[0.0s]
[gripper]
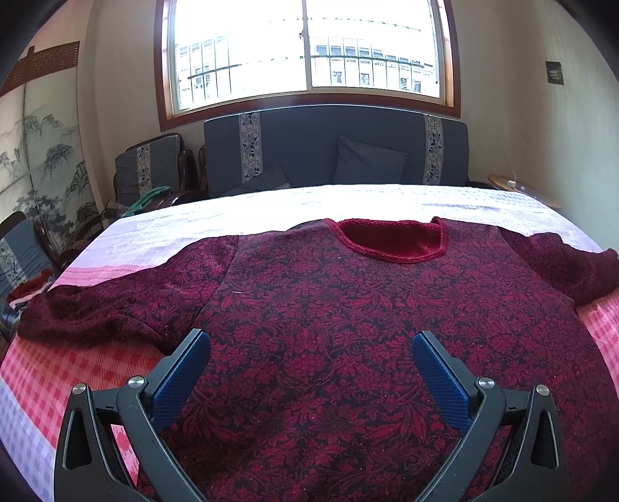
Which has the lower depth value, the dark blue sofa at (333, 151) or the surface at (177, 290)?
The surface at (177, 290)
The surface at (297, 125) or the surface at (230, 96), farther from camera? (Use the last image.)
The surface at (230, 96)
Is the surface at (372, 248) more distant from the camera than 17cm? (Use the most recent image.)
Yep
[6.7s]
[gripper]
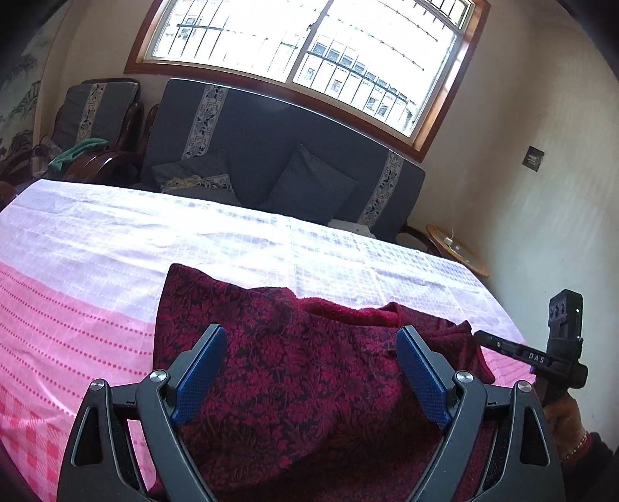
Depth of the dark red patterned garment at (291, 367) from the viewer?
17.2cm
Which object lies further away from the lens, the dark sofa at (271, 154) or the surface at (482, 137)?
The surface at (482, 137)
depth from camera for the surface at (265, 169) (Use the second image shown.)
110.6cm
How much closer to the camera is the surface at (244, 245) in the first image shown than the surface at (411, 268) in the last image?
24.8cm
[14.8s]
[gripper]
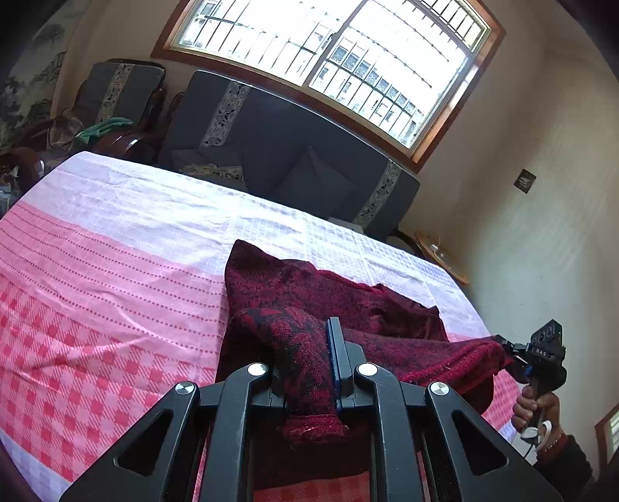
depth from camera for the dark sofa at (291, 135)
115.4cm
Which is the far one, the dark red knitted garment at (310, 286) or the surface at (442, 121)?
The surface at (442, 121)
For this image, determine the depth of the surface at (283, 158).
121.2cm
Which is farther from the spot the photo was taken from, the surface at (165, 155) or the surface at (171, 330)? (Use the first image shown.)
The surface at (165, 155)
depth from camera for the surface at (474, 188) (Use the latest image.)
177.4cm
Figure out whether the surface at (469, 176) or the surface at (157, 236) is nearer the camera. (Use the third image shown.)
The surface at (157, 236)
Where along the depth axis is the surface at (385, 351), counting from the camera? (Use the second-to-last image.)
22.2cm
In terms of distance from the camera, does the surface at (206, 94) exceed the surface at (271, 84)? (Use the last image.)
Nope
